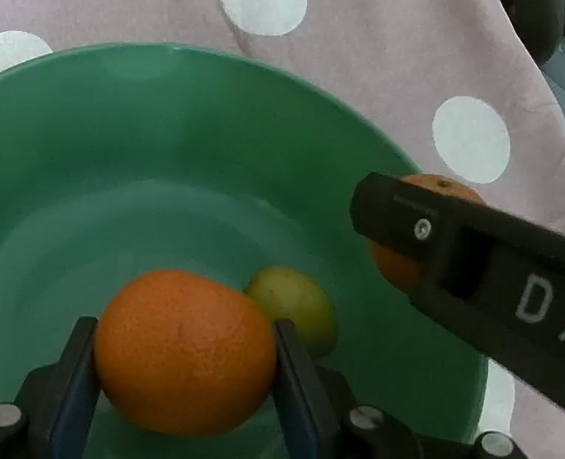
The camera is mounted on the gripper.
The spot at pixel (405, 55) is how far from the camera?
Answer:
Around 33.1 cm.
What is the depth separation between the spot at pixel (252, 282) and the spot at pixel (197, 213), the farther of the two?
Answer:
The spot at pixel (197, 213) sits 3.8 cm further back.
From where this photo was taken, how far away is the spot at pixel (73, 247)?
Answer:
Depth: 19.2 cm.
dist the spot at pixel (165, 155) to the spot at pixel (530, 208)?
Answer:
Estimated: 27.8 cm.
